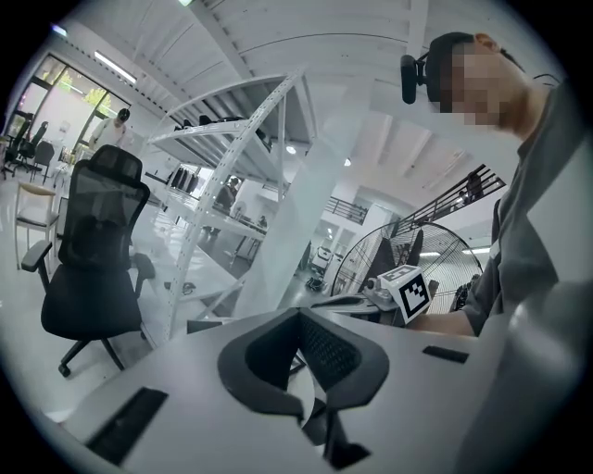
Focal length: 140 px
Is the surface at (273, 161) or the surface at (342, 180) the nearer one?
Of the two, the surface at (273, 161) and the surface at (342, 180), the one nearest the camera is the surface at (273, 161).

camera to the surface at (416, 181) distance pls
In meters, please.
In camera coordinates, the surface at (416, 181) has a depth of 4.25 meters.

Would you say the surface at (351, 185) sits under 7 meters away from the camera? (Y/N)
Y.

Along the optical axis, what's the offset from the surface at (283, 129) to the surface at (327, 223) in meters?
Relative to the surface at (283, 129), the surface at (327, 223) is further back by 4.73 meters.

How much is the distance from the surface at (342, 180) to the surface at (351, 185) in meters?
A straight line from the surface at (342, 180) to the surface at (351, 185) would be 0.43 meters long.

